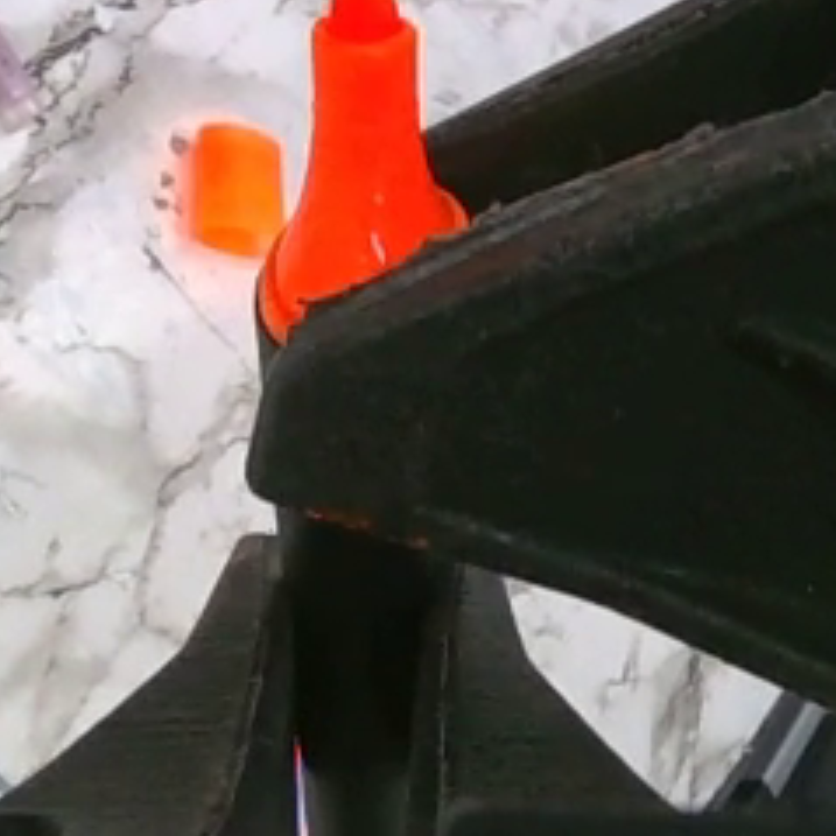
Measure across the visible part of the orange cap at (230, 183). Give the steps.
Actual span ≈ 3.4 cm
Edges: (230, 124), (230, 253)
Span in pixels = 253 − 124 = 129 px
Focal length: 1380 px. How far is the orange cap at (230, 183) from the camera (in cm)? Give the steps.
Distance = focal length × actual span / span in pixels = 1380 × 3.4 / 129 = 36.4 cm
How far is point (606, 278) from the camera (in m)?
0.09
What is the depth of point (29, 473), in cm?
30.9
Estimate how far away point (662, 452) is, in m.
0.10
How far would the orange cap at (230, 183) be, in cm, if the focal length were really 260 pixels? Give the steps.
Distance = focal length × actual span / span in pixels = 260 × 3.4 / 129 = 6.9 cm
